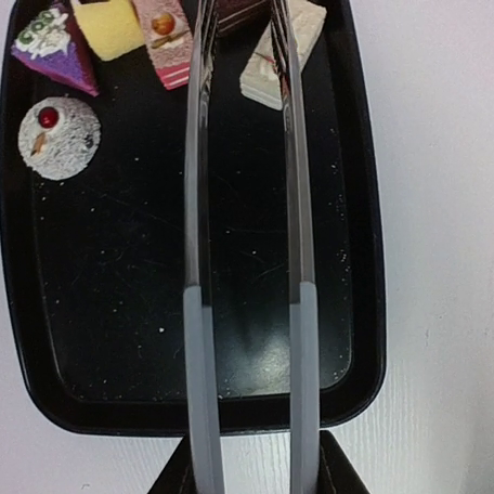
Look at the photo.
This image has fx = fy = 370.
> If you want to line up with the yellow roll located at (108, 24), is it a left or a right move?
The yellow roll located at (108, 24)? left.
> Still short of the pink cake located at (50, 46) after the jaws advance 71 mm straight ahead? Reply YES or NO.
YES.
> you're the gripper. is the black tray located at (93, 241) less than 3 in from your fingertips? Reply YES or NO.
NO.
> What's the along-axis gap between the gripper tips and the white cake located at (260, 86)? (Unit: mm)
That'd be 158 mm.
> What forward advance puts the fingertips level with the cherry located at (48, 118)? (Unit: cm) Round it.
14 cm in the pointing direction.
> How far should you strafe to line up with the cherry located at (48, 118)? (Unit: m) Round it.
It comes to 0.12 m left.
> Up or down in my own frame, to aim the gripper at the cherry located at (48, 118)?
In gripper coordinates, the vertical direction toward the cherry located at (48, 118) is up.
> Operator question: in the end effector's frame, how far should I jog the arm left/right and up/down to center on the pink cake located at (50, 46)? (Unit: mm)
The gripper should go 131 mm left and 129 mm up.
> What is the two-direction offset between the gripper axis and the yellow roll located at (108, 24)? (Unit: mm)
Go 89 mm left and 136 mm up.
